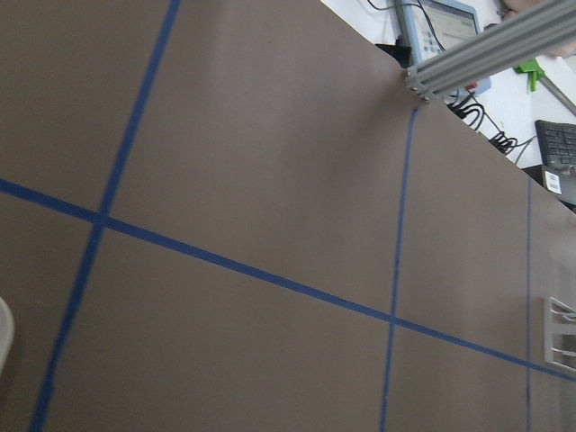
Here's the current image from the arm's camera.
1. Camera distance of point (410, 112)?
approximately 68.7 cm
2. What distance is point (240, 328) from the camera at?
approximately 44.6 cm
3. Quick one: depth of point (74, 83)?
approximately 38.2 cm
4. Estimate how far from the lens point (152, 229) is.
approximately 40.5 cm
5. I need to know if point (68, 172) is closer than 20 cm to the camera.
no
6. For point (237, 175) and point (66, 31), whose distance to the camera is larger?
point (237, 175)
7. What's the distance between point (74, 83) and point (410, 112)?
approximately 50.3 cm
